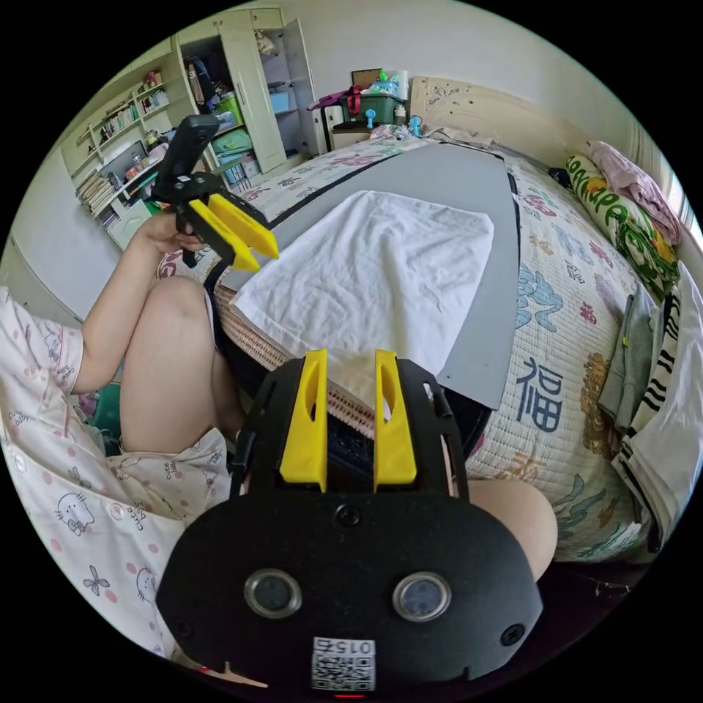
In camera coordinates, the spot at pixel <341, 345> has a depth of 0.30 metres.
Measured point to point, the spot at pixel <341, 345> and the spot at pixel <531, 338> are 0.34 metres apart.
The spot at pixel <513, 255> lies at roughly 0.35 metres from the camera.
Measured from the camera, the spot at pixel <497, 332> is 0.28 metres away.
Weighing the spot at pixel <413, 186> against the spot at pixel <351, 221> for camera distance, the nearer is the spot at pixel <351, 221>.
